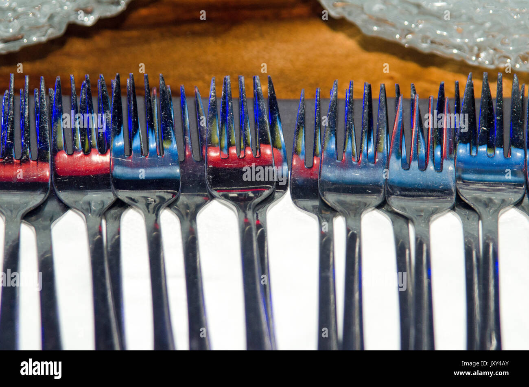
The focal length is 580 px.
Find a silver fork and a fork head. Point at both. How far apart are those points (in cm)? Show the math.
Silver fork: pixel (148, 186), depth ≈ 21.1 cm
Fork head: pixel (82, 149), depth ≈ 21.9 cm
Offset across the image ≈ 3.0 cm
Depth offset = 21.9 - 21.1 = 0.8 cm
Total distance = sqrt(offset across the image^2 + depth offset^2) = sqrt(3.0^2 + 0.8^2) = 3.1 cm
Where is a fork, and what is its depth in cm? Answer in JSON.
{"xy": [490, 189], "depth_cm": 21.4}
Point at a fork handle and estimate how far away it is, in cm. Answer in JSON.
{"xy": [253, 285], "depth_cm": 19.9}
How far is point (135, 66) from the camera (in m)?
0.261
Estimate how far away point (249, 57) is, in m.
0.268
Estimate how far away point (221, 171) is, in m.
0.215
